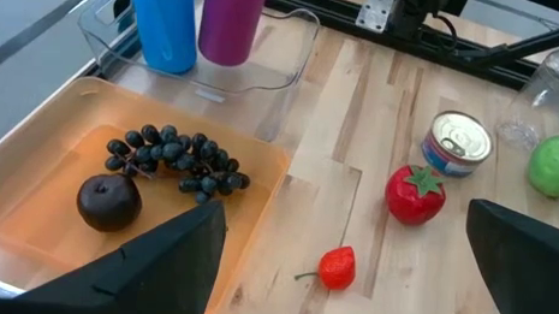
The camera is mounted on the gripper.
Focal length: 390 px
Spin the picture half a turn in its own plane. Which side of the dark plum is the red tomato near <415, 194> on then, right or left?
Left.

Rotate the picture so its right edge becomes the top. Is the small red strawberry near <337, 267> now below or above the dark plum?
Above.

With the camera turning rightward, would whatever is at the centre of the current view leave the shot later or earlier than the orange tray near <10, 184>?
Later.

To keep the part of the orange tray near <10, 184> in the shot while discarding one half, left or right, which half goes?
Right.

